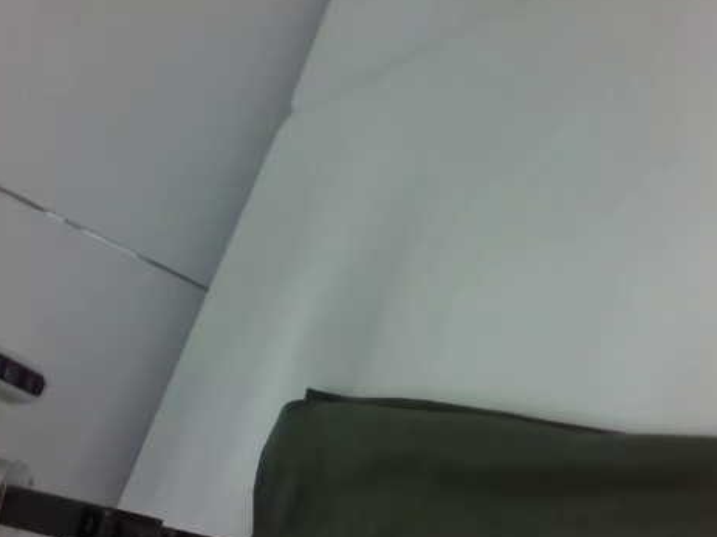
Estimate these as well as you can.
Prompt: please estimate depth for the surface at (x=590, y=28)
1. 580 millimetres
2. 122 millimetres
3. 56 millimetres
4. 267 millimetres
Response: 1

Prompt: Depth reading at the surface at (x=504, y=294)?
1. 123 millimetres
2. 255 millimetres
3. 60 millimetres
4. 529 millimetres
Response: 4

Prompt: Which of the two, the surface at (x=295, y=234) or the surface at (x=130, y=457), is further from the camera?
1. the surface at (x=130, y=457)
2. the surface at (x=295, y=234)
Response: 1

